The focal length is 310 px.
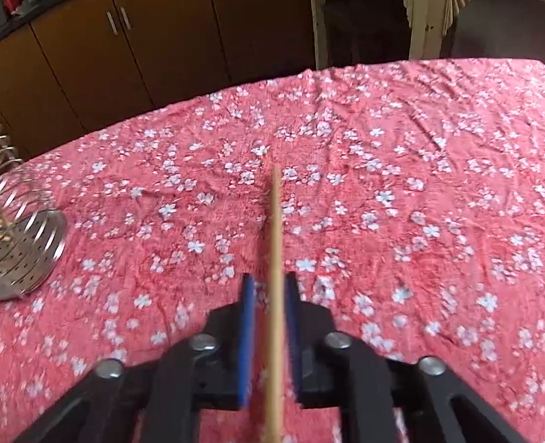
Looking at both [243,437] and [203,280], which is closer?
[243,437]

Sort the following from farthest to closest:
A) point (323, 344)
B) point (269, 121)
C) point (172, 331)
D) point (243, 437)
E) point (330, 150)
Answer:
point (269, 121) → point (330, 150) → point (172, 331) → point (243, 437) → point (323, 344)

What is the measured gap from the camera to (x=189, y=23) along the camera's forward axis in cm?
99.7

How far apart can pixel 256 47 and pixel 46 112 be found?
101.5 cm

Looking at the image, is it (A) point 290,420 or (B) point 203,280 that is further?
(B) point 203,280

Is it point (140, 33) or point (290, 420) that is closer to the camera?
point (290, 420)

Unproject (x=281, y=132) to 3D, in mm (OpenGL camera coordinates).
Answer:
(7, 66, -223)

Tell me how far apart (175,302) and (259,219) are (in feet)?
0.225

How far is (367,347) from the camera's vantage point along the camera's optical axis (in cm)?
7.5

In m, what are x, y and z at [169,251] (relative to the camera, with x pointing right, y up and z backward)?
(-0.061, -0.018, -0.175)

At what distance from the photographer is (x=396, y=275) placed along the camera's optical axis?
152mm

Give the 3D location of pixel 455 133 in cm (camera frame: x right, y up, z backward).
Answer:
(14.9, 7.0, -21.0)

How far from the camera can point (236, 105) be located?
0.251 metres

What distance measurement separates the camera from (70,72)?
3.202ft

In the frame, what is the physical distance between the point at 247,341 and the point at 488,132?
0.835 ft

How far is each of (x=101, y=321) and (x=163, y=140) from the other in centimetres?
15.0

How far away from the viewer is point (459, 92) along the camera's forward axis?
24.2 centimetres

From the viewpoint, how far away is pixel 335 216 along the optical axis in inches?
7.00

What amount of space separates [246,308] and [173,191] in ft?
0.420

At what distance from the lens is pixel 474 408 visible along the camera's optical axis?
1.97 inches

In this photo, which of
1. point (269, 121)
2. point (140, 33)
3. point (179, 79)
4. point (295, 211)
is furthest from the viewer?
point (179, 79)

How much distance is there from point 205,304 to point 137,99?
4.377ft

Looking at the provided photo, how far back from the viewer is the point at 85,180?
0.220 metres
